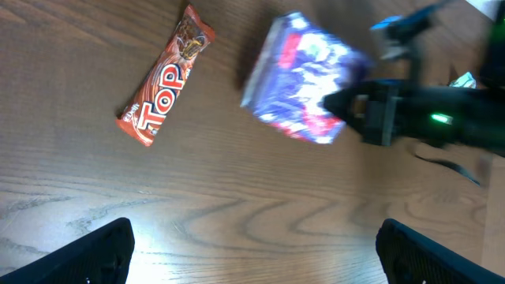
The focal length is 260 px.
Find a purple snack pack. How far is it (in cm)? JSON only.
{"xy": [309, 65], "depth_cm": 31.0}
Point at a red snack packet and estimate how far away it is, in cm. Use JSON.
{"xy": [144, 114], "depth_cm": 30.2}
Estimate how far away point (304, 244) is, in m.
0.450
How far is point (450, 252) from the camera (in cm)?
6.7
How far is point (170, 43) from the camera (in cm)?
32.6
